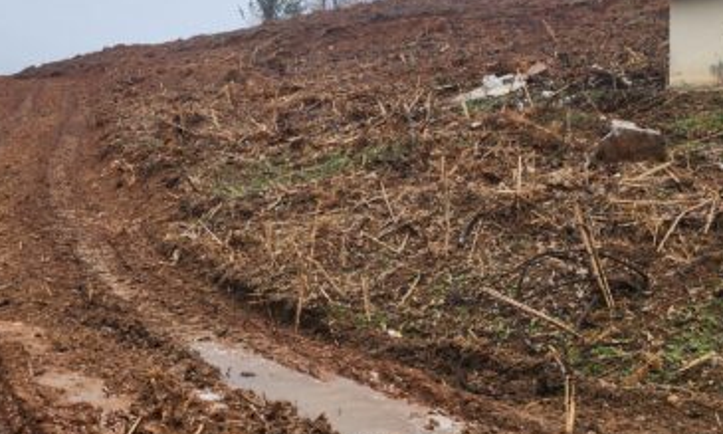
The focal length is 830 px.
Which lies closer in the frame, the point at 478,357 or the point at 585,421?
the point at 585,421

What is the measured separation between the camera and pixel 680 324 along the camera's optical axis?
5.88 m

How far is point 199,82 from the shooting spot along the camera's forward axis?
1993 cm

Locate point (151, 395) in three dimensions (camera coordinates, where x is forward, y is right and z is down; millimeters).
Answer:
(4919, -1249, 1058)

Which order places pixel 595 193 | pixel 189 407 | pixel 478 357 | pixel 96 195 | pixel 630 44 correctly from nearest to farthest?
pixel 189 407, pixel 478 357, pixel 595 193, pixel 96 195, pixel 630 44

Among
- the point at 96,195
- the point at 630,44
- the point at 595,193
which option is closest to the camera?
the point at 595,193

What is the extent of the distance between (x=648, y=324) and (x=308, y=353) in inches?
92.5

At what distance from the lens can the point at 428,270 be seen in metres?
7.15

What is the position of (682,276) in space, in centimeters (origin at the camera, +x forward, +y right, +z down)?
(637, 235, 43)

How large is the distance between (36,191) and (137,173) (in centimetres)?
143

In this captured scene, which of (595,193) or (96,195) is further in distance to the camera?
(96,195)

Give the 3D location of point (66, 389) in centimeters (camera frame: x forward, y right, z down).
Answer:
(497, -179, 104)

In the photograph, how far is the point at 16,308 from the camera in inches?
261

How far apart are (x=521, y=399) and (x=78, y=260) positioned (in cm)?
480

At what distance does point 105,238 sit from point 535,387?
5417 millimetres

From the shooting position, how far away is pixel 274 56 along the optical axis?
22.5 m

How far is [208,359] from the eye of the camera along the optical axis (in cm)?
576

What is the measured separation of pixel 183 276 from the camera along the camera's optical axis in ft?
25.4

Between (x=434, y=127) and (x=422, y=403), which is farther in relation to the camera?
(x=434, y=127)

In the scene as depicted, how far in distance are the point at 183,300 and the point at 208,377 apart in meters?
1.85

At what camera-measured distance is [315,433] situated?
4468mm

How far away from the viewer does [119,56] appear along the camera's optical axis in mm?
26744

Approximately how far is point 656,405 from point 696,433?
40cm
